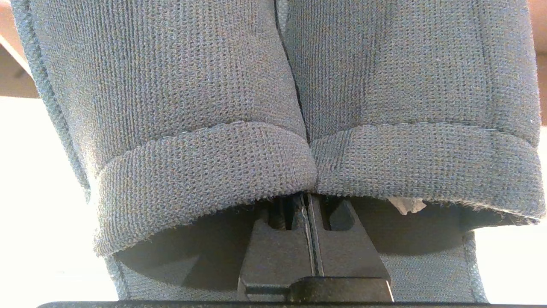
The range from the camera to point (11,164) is 32 inches.
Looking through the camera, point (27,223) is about 30 inches away.
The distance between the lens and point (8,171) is 32 inches.
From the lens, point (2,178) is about 32 inches away.
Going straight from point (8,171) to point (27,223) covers 7 inches.
